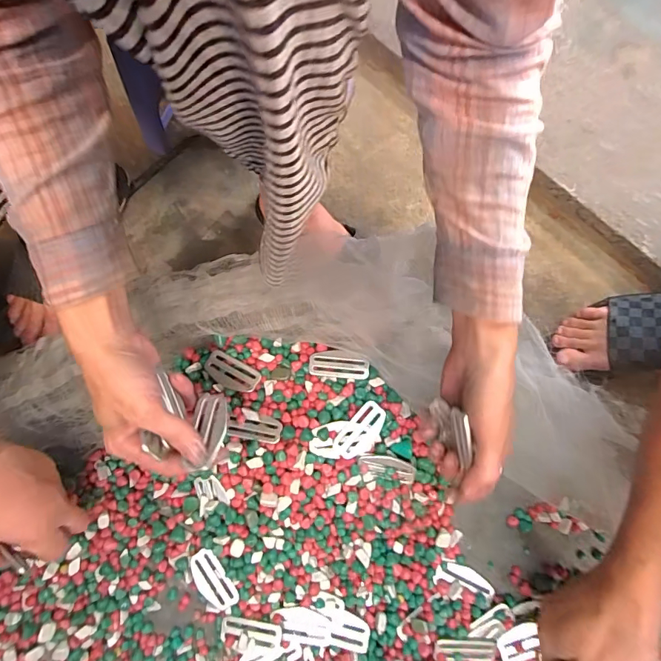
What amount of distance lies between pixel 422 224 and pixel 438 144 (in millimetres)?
354

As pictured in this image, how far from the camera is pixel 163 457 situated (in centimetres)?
30.8

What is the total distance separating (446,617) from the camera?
40.7 centimetres

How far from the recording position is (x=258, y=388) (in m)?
0.42

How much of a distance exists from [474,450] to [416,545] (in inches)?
6.42

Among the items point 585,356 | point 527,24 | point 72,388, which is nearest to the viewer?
point 527,24

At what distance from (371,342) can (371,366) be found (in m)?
0.03

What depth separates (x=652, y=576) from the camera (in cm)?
28.4

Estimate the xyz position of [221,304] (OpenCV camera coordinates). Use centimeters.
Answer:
(-10.2, -2.5, 39.9)

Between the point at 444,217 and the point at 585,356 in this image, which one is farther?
the point at 585,356

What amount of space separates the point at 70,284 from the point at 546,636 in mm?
439

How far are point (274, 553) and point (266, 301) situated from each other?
0.799 ft

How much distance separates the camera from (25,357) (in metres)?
0.39

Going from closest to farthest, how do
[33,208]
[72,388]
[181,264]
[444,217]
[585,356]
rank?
[33,208] < [444,217] < [72,388] < [181,264] < [585,356]

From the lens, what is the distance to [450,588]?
419mm

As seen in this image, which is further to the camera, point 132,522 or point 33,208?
point 132,522

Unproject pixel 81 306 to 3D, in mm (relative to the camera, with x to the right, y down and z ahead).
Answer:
(-170, -16, 290)

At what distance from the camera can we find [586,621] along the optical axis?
0.31 metres

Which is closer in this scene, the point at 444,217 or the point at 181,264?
the point at 444,217

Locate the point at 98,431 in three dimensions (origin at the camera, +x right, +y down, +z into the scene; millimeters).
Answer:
(-239, 104, 437)

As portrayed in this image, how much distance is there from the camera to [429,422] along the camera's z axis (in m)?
0.38

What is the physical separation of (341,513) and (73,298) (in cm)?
29.8

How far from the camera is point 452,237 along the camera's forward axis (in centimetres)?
31.9
